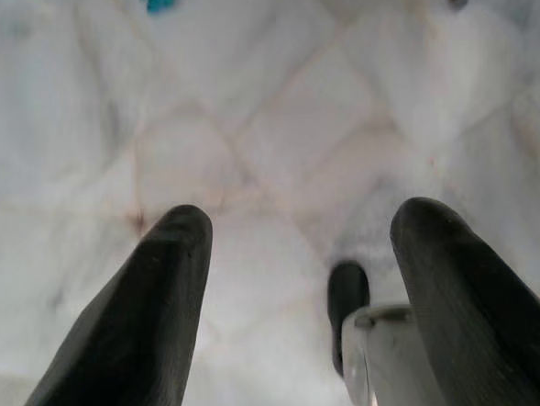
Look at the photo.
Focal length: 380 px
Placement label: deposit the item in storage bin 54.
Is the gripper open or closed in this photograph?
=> Open
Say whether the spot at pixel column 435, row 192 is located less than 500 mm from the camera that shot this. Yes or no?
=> no
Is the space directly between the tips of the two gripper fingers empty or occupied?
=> Empty
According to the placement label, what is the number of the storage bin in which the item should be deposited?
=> 54
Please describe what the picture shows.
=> The picture shows two dark gripper fingers above a pale, marble-like surface with brownish lines, with a dark rounded object and a pale grey object near the bottom and a small teal item at the top edge.
